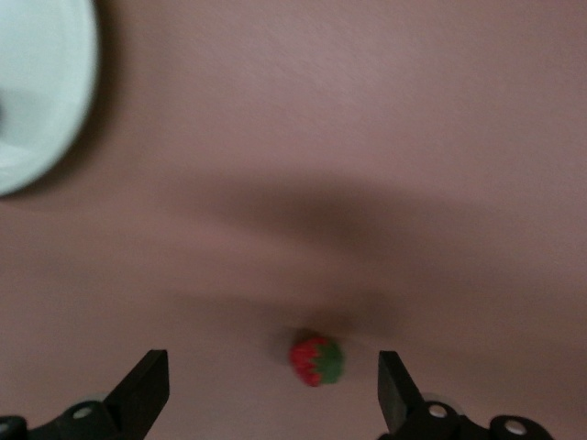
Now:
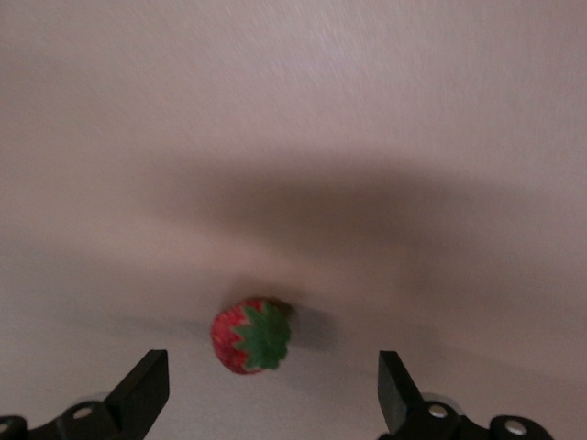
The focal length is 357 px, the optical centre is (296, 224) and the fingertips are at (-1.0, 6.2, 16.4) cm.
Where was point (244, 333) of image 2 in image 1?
[317, 363]
